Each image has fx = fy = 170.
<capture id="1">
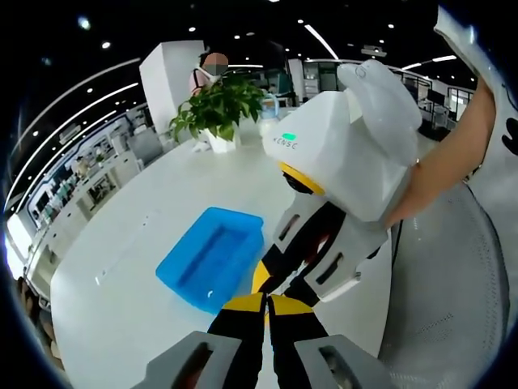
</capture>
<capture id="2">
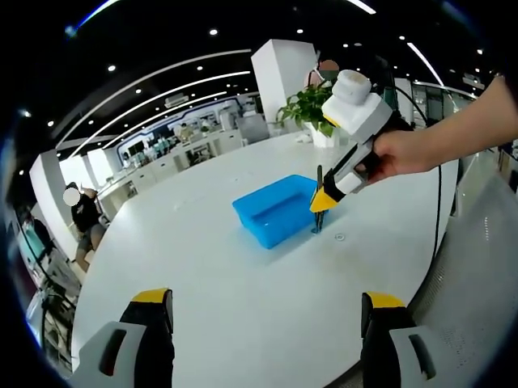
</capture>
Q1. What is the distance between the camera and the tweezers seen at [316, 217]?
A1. 27.9 cm from the camera.

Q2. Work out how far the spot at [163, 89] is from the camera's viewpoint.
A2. 280.3 cm or so.

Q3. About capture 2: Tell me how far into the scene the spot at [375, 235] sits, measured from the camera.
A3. Approximately 25.9 cm.

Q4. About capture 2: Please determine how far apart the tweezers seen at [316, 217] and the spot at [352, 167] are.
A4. Estimated: 11.7 cm.

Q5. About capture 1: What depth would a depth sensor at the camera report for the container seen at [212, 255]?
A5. Approximately 29.7 cm.

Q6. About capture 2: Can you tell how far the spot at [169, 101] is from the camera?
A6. The spot at [169, 101] sits about 350.6 cm away.

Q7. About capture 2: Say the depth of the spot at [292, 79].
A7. Approximately 236.9 cm.

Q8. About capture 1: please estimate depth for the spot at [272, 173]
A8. The spot at [272, 173] sits about 48.9 cm away.

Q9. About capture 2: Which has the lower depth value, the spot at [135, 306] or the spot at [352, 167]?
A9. The nearer one is the spot at [135, 306].

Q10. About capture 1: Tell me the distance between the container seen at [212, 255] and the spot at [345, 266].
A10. Straight line: 25.4 cm.

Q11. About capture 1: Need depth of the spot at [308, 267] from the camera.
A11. I'd estimate 12.3 cm.

